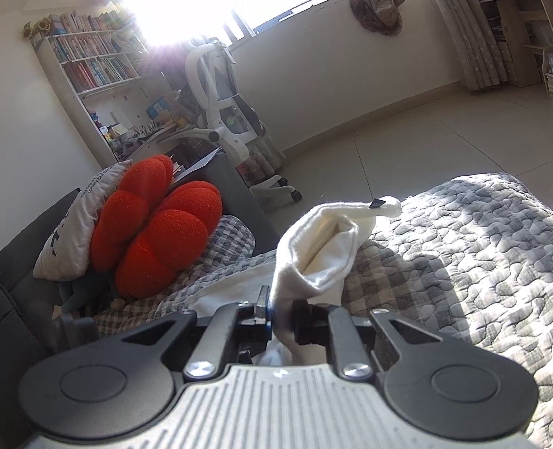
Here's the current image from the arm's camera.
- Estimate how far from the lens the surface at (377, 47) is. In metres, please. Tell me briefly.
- The distance from the camera to the surface at (377, 47) is 1.59 m.
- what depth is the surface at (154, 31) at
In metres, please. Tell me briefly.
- The surface at (154, 31) is at a depth of 1.52 m.
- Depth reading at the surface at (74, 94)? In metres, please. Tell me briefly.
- The depth of the surface at (74, 94) is 1.04 m.
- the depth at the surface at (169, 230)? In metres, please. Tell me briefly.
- The distance from the camera to the surface at (169, 230) is 0.52 m.
